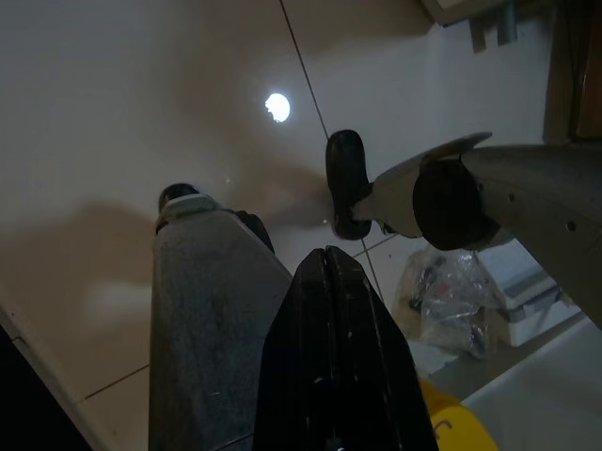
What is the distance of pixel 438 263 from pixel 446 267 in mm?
15

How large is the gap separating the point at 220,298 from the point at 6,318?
559mm

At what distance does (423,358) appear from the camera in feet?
2.544

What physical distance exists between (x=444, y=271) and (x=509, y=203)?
48.5 cm

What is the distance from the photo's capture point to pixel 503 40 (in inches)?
25.97

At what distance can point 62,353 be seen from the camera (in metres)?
0.553

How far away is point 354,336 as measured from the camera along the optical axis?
2.77 inches

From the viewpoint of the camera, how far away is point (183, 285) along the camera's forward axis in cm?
14.2

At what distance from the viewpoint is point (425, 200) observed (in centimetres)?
35.1

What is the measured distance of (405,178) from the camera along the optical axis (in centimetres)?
40.2

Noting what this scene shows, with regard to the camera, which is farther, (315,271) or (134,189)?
(134,189)

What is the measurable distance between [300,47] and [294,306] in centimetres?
59.2

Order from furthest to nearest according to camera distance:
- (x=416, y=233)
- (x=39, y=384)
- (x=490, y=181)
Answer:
(x=39, y=384) → (x=416, y=233) → (x=490, y=181)

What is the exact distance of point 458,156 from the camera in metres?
0.333

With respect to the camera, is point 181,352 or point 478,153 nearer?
point 181,352

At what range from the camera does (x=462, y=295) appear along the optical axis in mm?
694

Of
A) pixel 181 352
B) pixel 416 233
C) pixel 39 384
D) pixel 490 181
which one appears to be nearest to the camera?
pixel 181 352

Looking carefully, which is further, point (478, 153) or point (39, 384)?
point (39, 384)

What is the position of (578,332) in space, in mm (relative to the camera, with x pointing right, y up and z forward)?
(565, -219, 753)

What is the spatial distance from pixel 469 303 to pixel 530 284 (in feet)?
0.538

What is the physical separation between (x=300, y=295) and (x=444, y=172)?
0.283m

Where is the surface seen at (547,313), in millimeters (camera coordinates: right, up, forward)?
(491, -177, 738)

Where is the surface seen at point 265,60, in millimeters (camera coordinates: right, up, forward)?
(-56, 255, 578)
